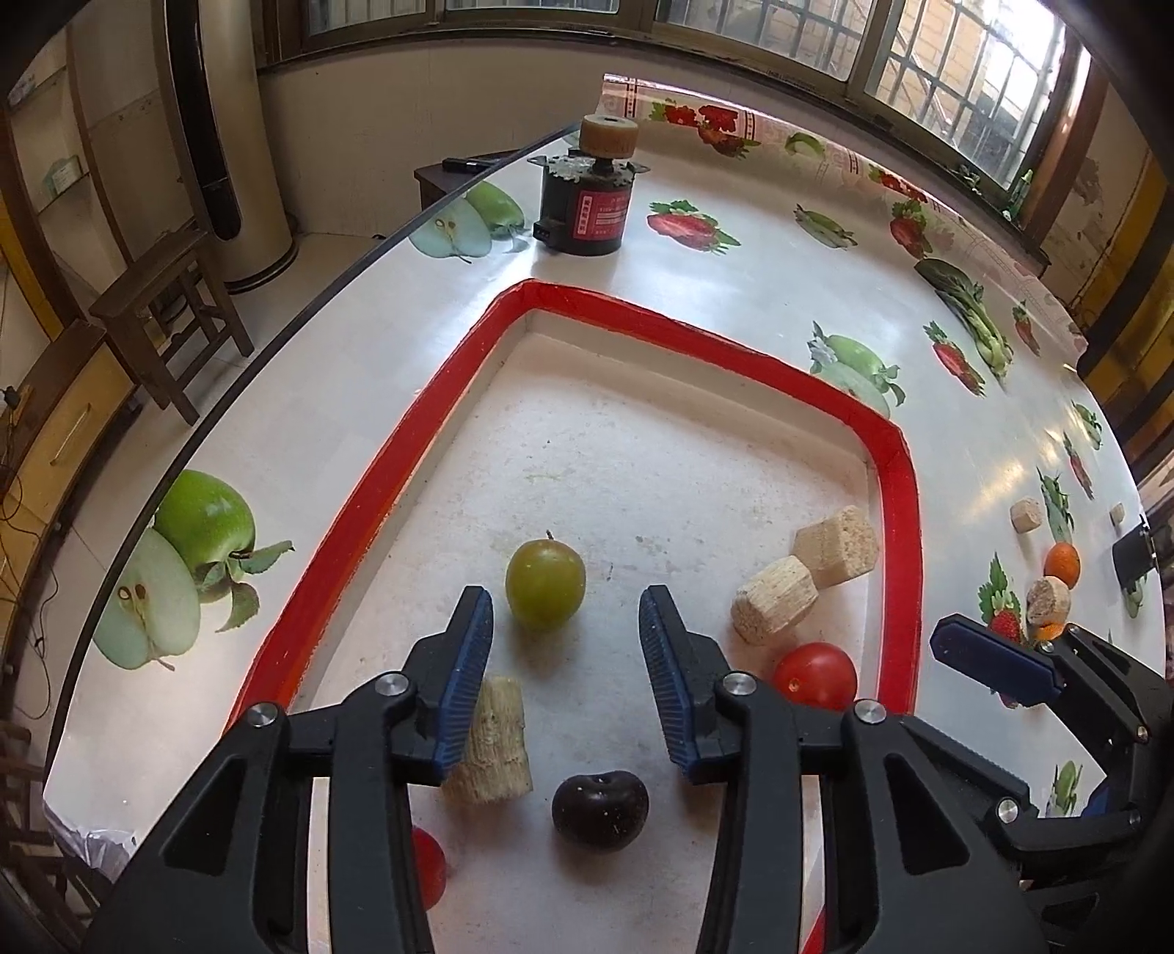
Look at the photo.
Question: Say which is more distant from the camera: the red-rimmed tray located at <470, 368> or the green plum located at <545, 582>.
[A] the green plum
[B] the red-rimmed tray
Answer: [B] the red-rimmed tray

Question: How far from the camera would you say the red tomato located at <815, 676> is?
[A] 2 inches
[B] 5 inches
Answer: [B] 5 inches

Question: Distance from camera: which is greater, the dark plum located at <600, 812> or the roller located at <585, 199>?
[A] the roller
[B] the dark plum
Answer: [A] the roller

